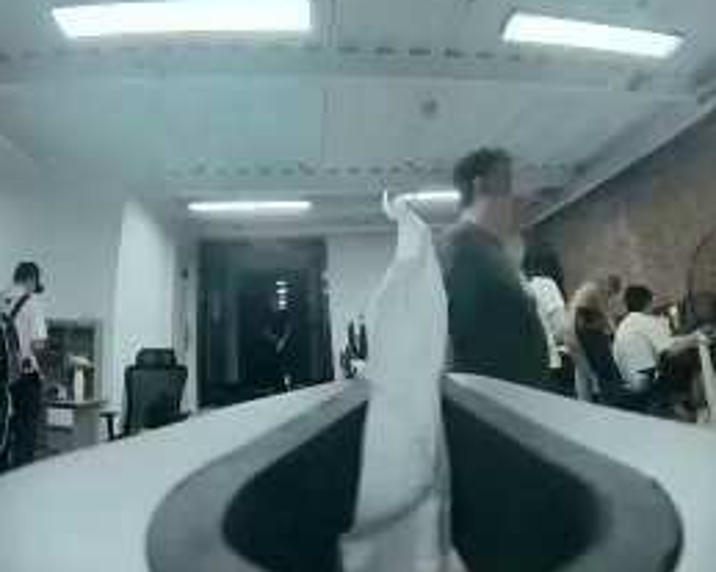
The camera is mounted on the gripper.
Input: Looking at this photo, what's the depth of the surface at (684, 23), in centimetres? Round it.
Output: 194 cm
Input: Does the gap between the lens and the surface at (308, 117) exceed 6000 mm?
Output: no
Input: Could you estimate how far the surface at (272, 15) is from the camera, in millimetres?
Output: 1472 mm
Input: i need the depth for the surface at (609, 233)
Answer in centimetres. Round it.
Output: 402 cm
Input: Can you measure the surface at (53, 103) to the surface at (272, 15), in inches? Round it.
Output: 89 in
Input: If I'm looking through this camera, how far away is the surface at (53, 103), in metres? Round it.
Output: 2.58 m
